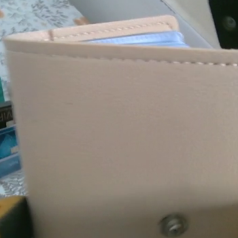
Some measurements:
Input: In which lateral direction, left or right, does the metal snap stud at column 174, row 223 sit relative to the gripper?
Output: Right.
